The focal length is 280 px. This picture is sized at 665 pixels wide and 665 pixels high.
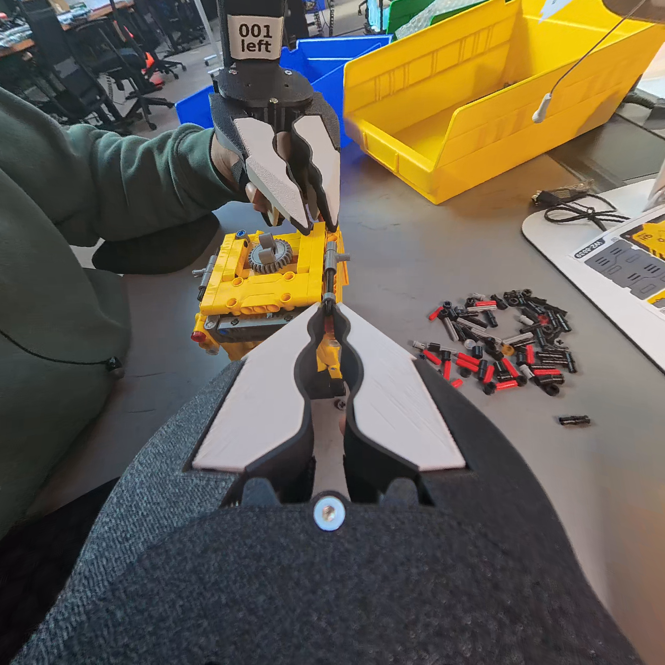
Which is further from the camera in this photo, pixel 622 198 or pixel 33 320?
pixel 622 198

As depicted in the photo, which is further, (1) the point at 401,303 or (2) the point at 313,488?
(1) the point at 401,303

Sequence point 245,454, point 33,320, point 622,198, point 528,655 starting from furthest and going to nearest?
point 622,198 > point 33,320 > point 245,454 > point 528,655

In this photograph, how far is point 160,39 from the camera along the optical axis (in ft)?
13.045

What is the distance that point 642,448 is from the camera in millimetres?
170

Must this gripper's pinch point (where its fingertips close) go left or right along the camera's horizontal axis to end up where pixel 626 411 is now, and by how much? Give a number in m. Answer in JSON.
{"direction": "right", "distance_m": 0.193}

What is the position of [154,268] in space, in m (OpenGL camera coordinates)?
(-0.231, 0.082, -0.362)

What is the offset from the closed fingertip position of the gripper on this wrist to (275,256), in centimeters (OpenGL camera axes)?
(-3.6, 3.4, -2.5)

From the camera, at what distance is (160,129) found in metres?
2.952

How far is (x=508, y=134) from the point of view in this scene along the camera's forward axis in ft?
0.974

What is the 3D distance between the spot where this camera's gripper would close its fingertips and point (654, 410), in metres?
0.220

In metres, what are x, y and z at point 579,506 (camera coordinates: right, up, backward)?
(0.143, -0.101, -0.161)

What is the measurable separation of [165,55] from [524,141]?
6.726m

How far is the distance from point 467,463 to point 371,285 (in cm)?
23.7

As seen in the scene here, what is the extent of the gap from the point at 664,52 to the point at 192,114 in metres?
0.762

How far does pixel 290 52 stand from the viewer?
511 mm

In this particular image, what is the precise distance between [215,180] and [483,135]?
0.281m

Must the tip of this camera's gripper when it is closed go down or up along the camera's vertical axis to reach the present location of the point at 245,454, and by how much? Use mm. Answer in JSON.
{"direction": "down", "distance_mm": 43}

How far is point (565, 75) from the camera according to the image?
25.8 cm

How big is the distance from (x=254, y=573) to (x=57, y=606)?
3.2 centimetres

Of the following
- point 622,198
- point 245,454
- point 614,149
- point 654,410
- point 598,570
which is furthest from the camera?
point 614,149

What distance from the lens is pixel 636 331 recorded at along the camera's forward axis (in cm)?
20.7

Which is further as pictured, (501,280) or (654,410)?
(501,280)

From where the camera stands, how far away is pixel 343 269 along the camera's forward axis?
210 millimetres

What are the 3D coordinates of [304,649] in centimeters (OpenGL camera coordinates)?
(-0.4, -4.3, -3.8)

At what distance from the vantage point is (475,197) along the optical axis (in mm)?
333

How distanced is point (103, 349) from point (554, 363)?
40.0 cm
